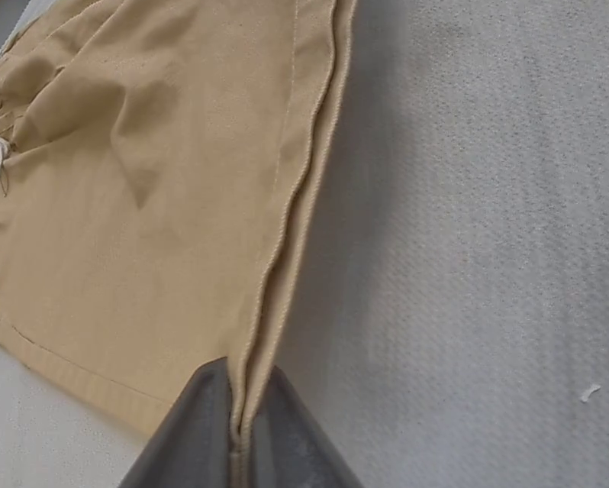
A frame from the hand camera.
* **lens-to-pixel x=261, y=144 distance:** 13 cm
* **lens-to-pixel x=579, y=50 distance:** 10 cm
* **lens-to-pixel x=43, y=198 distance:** 23 cm
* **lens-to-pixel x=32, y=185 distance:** 25 cm
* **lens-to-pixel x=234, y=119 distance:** 14 cm
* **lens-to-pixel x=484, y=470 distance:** 9 cm
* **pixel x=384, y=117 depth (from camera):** 13 cm
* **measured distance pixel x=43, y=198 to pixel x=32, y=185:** 4 cm
